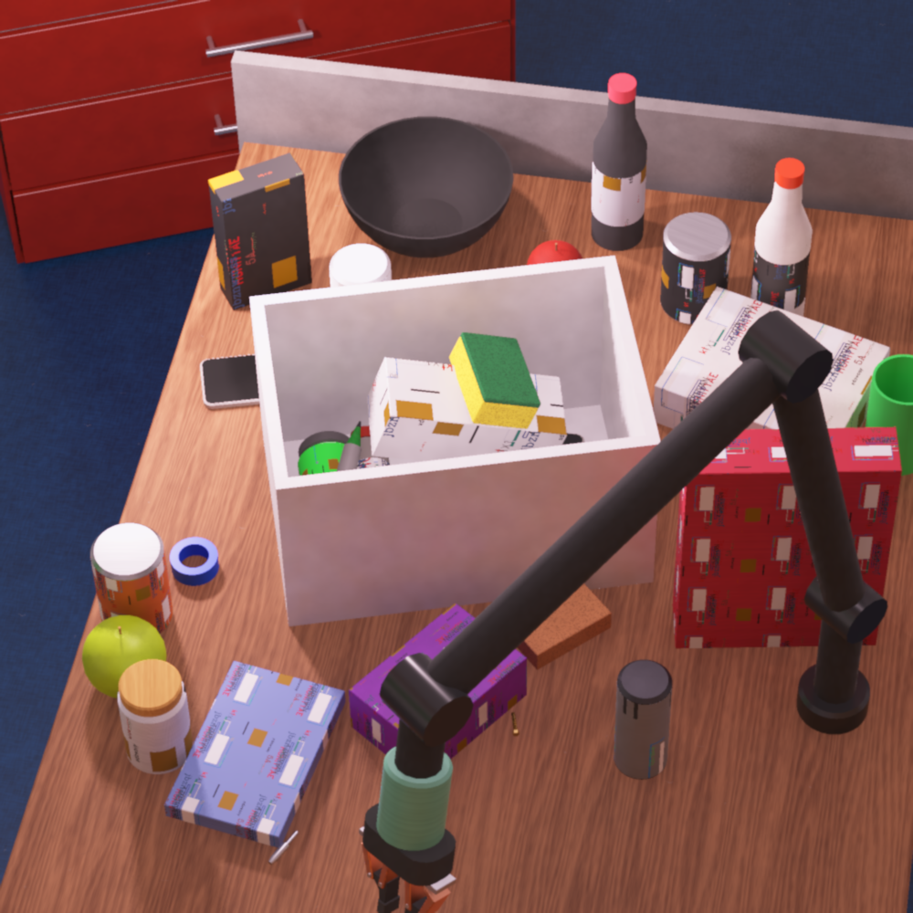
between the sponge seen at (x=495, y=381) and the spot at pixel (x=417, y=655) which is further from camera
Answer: the sponge seen at (x=495, y=381)
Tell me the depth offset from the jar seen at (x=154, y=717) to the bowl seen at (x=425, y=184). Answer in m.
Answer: 0.59 m
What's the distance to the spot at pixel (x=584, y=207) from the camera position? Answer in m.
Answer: 3.52 m
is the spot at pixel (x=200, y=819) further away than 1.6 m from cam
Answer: yes
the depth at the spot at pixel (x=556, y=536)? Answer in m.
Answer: 3.08 m
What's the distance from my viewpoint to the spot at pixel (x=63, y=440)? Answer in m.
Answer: 4.29 m
